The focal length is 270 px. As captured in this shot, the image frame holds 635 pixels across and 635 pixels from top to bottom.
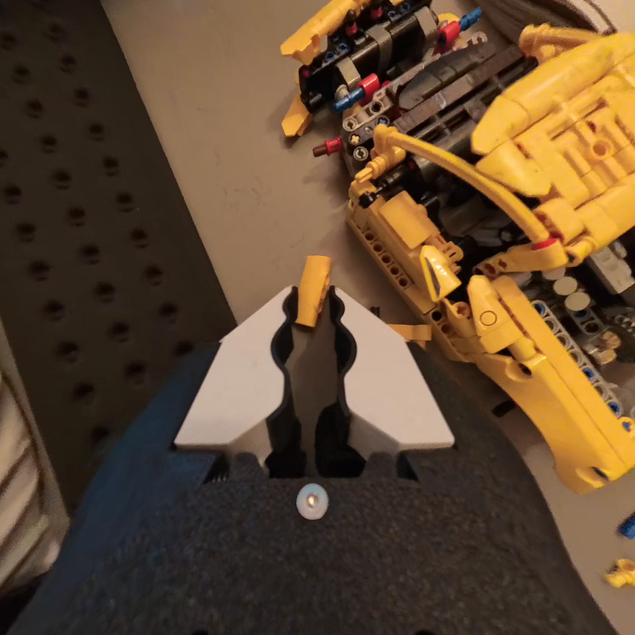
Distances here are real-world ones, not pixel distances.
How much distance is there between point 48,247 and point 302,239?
128 millimetres

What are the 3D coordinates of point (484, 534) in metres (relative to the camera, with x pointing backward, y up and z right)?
(-0.045, -0.037, 0.028)

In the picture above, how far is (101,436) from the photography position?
4.89 inches

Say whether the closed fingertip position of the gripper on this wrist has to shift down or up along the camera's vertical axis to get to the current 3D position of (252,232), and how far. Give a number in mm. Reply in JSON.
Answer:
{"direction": "up", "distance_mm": 35}

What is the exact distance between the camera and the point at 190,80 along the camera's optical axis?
6.55 inches

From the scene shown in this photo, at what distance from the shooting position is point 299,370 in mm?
152

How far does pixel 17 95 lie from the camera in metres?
0.140

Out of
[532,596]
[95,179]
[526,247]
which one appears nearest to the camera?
[532,596]

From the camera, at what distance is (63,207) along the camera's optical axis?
136 mm

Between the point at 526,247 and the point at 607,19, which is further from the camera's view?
the point at 607,19

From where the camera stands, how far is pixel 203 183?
16.1 centimetres

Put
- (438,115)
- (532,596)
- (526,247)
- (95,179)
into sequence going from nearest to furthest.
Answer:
(532,596)
(526,247)
(438,115)
(95,179)

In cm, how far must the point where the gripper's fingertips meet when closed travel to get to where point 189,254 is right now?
7.2

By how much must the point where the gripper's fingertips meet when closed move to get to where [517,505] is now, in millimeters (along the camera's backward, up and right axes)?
(100, -52, 40)

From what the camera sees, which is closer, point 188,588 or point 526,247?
point 188,588

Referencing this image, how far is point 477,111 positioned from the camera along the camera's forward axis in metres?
0.117

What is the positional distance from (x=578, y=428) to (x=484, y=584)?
0.097 m

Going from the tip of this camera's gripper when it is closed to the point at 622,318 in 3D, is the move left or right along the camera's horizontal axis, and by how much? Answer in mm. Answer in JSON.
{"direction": "right", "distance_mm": 144}

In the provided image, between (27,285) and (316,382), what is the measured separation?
0.496 feet

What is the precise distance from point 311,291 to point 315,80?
114mm

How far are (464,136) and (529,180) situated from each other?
0.145ft

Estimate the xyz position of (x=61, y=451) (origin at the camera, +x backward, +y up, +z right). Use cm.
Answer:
(-12.2, -6.2, -11.7)

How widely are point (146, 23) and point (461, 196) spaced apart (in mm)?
224

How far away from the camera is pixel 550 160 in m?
0.089

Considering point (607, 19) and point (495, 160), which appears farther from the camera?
point (607, 19)

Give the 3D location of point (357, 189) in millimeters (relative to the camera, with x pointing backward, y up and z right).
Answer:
(-123, 59, 19)

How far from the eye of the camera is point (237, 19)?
16.9 cm
